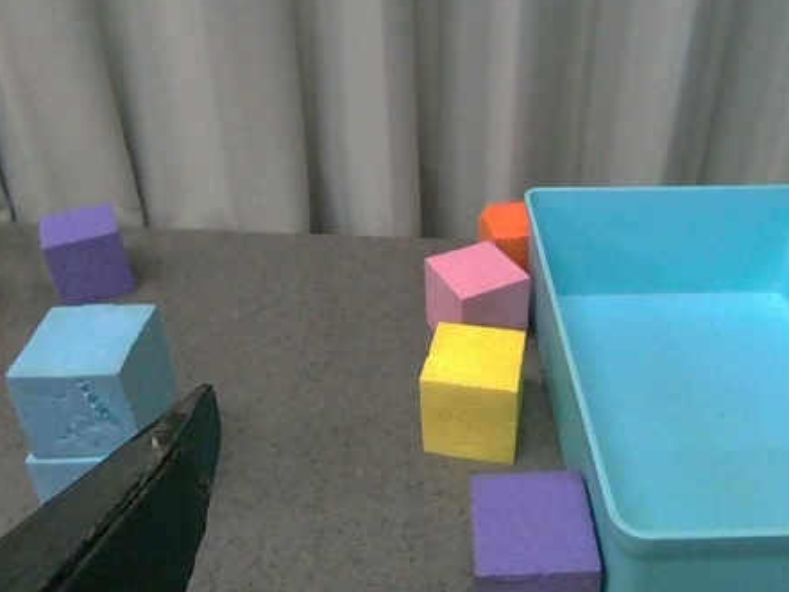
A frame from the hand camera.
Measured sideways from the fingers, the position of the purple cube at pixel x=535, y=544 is 37 millimetres right.
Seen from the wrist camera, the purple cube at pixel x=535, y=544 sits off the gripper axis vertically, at 220 millimetres down.
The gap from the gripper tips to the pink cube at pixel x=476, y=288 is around 411 millimetres.
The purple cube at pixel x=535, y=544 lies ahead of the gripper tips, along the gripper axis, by 143 millimetres.
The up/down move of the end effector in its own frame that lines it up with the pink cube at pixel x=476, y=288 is 213 millimetres down.
